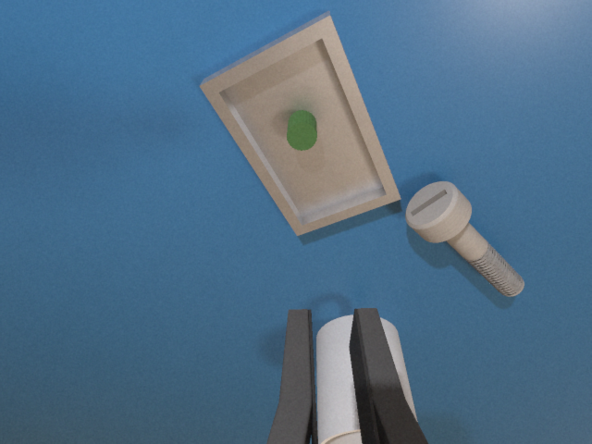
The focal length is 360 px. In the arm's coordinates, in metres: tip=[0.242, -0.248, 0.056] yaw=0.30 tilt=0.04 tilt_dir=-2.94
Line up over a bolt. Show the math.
Bolt: pixel (446, 219)
Going straight down, the gripper lands at: (319, 124)
Error right in the picture ≈ 0.078 m
Error up in the picture ≈ -0.046 m
Picture right, in the arm's axes = (cos(yaw), sin(yaw)) = (cos(0.30), sin(0.30)) = (0.955, 0.296)
Picture up, in the arm's axes = (-sin(yaw), cos(yaw)) = (-0.296, 0.955)
Move = error right · picture right + error up · picture up = 0.078 · (0.955, 0.296) + (-0.046) · (-0.296, 0.955) = (0.088, -0.021) m
New position = tip + move = (0.242, -0.248) + (0.088, -0.021) = (0.330, -0.269) m
Distance to move = √(0.088² + (-0.021)²) = 0.090 m
Already lined up (within 0.02 m)? 0.090 ≥ 0.02, so no
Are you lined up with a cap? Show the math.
Cap: pixel (302, 130)
Going straight down, the gripper lands at: (319, 124)
Error right in the picture ≈ -0.010 m
Error up in the picture ≈ 0.004 m
Picture right, in the arm's axes = (cos(yaw), sin(yaw)) = (cos(0.30), sin(0.30)) = (0.955, 0.296)
Picture up, in the arm's axes = (-sin(yaw), cos(yaw)) = (-0.296, 0.955)
Move = error right · picture right + error up · picture up = -0.010 · (0.955, 0.296) + 0.004 · (-0.296, 0.955) = (-0.011, 0.001) m
New position = tip + move = (0.242, -0.248) + (-0.011, 0.001) = (0.231, -0.247) m
Distance to move = √((-0.011)² + 0.001²) = 0.011 m
Lined up (within 0.02 m)? 0.011 < 0.02, so yes
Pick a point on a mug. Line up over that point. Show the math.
Mug: pixel (340, 381)
Going straight down, the gripper lands at: (319, 124)
Error right in the picture ≈ 0.022 m
Error up in the picture ≈ -0.198 m
Picture right, in the arm's axes = (cos(yaw), sin(yaw)) = (cos(0.30), sin(0.30)) = (0.955, 0.296)
Picture up, in the arm's axes = (-sin(yaw), cos(yaw)) = (-0.296, 0.955)
Move = error right · picture right + error up · picture up = 0.022 · (0.955, 0.296) + (-0.198) · (-0.296, 0.955) = (0.080, -0.183) m
New position = tip + move = (0.242, -0.248) + (0.080, -0.183) = (0.322, -0.431) m
Distance to move = √(0.080² + (-0.183)²) = 0.200 m
Already lined up (within 0.02 m)? 0.200 ≥ 0.02, so no
